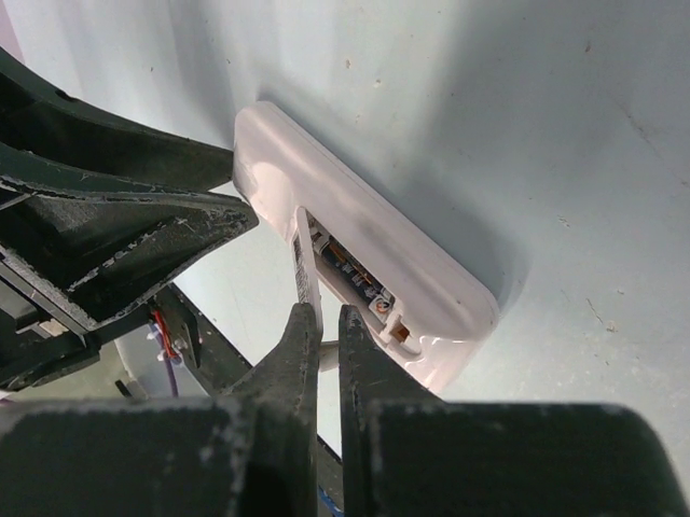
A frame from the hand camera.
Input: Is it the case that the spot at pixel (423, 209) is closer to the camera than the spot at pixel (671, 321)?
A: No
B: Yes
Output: A
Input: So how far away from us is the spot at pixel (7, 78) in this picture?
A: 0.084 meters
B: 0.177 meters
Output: B
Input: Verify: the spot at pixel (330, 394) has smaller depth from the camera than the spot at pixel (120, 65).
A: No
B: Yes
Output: B
